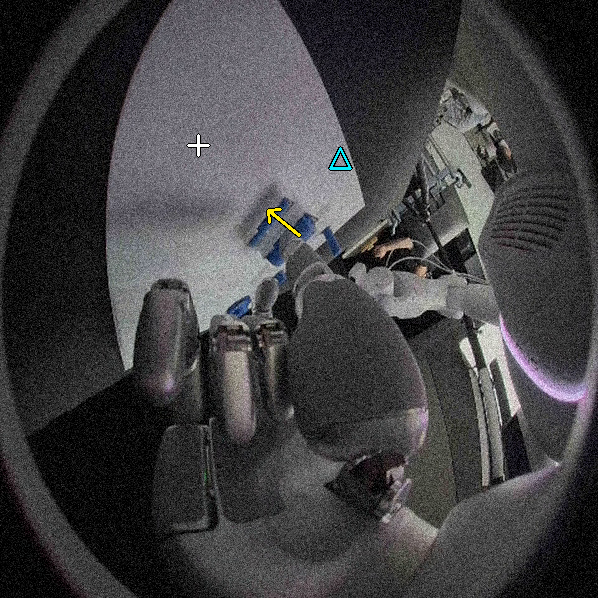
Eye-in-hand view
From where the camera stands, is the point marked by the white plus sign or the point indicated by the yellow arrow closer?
the point marked by the white plus sign
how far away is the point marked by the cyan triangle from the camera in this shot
14.5 cm
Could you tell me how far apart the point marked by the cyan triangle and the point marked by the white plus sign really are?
13.7 cm
